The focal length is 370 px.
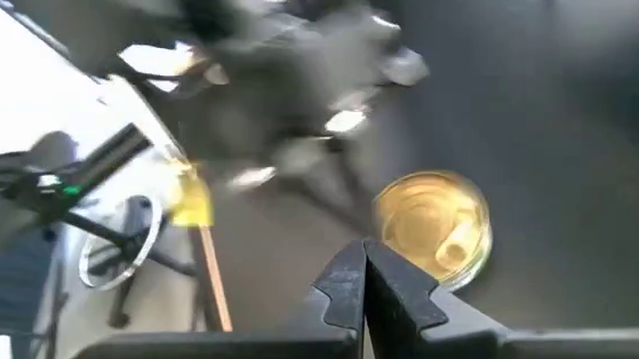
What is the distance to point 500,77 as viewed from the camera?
1.112 feet

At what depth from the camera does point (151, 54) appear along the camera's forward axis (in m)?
0.184

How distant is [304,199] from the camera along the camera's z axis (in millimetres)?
377

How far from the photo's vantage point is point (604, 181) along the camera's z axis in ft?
0.819

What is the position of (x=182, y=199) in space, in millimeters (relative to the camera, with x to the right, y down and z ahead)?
(-71, 10, 194)

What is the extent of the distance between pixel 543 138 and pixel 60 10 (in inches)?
12.42

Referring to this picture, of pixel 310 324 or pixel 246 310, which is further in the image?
pixel 246 310

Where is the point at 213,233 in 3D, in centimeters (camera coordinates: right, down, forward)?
(-11.8, 6.1, 41.7)

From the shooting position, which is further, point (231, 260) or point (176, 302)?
point (176, 302)

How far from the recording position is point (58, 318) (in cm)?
177.5

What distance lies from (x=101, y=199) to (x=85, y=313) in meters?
0.581

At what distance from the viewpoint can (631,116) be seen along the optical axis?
26.4cm

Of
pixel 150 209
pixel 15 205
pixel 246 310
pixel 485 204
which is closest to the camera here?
pixel 485 204

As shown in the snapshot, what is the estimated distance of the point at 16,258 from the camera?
1.878m

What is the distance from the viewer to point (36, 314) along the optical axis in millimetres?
1825

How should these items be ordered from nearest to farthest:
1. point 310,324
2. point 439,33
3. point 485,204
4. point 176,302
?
1. point 310,324
2. point 485,204
3. point 439,33
4. point 176,302

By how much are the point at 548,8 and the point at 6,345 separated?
7.465 ft

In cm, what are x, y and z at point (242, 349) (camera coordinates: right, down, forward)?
(-0.7, 1.6, 3.4)

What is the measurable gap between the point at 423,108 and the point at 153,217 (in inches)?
60.74

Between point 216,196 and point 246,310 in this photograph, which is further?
point 216,196

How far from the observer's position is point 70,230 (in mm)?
2165

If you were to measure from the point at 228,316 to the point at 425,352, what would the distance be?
0.323 m

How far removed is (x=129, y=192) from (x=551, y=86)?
1.915 metres
